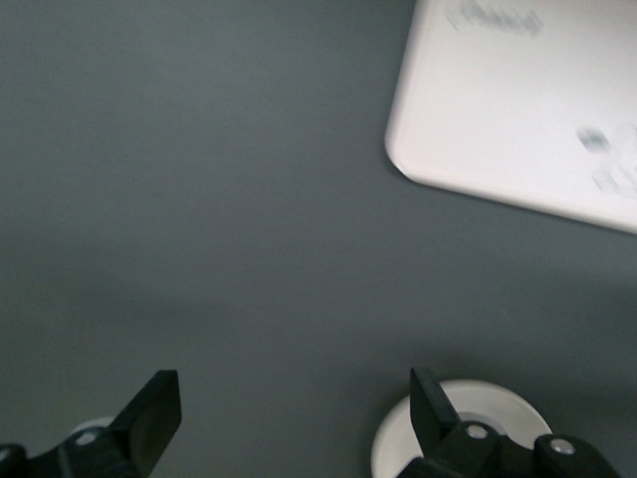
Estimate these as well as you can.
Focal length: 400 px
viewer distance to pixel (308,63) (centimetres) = 41.5
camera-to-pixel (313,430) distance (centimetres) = 45.4
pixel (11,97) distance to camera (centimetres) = 44.6
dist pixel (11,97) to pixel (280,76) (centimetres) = 30.6
